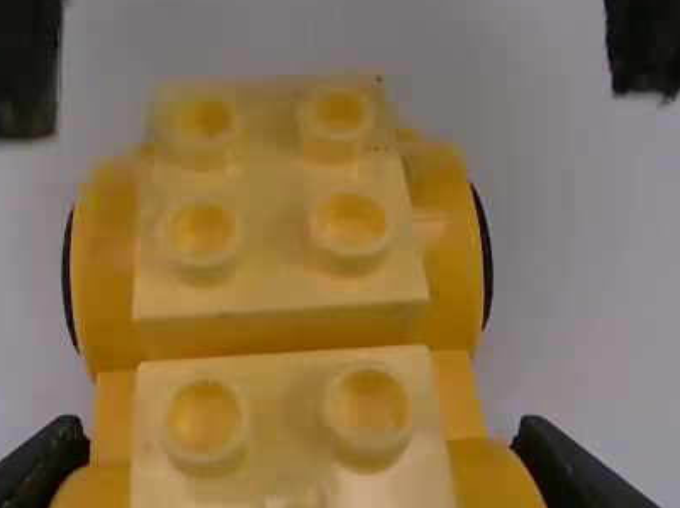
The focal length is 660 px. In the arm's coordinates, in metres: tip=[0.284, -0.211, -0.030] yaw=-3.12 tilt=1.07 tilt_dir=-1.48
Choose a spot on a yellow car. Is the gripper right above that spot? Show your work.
Yellow car: pixel (284, 293)
Going straight down, the gripper lands at: (294, 456)
Error right in the image ≈ 0.002 m
Error up in the image ≈ 0.010 m
Image right, in the arm's axes = (cos(yaw), sin(yaw)) = (cos(-3.12), sin(-3.12)) = (-1.000, -0.022)
Image up, in the arm's axes = (-sin(yaw), cos(yaw)) = (0.022, -1.000)
Move = error right * image right + error up * image up = 0.002 * (-1.000, -0.022) + 0.010 * (0.022, -1.000) = (-0.002, -0.010) m
Goal = tip + move = (0.284, -0.211) + (-0.002, -0.010) = (0.282, -0.221) m
Length of the move = sqrt((-0.002)^2 + (-0.010)^2) = 0.010 m
Lined up (within 0.02 m)? 0.010 < 0.02, so yes
